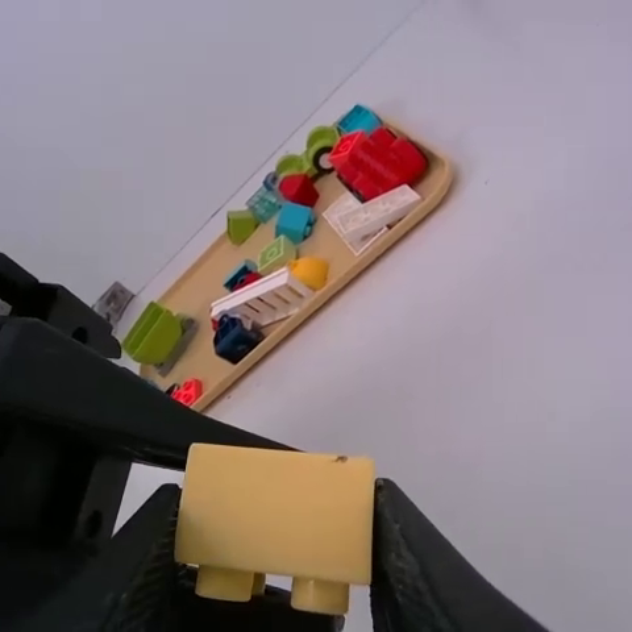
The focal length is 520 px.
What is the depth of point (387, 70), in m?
0.622
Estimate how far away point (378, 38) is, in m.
0.680
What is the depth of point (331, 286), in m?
0.414
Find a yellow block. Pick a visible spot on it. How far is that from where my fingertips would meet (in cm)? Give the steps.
Where the fingertips would meet: at (275, 511), depth ~ 9.5 cm
Yellow block: at (277, 506), depth ~ 8.4 cm
Forward = object depth - fingertip depth = 8.4 - 9.5 = -1.1 cm
Right of the fingertips ~ 0.0 cm
Down from the fingertips ~ -0.5 cm
Distance = sqrt(forward**2 + right**2 + down**2) = sqrt((-1.1)**2 + 0.0**2 + (-0.5)**2) = 1.2 cm
